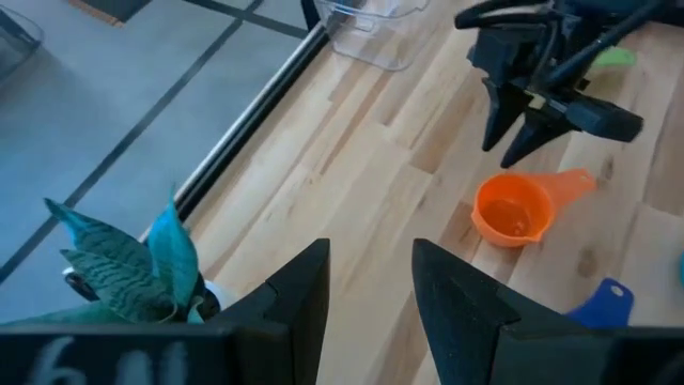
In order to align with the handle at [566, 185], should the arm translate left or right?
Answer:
Right
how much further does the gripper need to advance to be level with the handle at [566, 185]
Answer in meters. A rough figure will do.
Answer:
0.26 m
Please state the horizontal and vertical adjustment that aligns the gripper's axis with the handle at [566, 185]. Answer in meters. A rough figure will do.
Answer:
0.23 m right, 0.06 m down
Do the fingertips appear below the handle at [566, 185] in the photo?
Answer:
Yes
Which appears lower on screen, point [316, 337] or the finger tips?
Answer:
Point [316, 337]
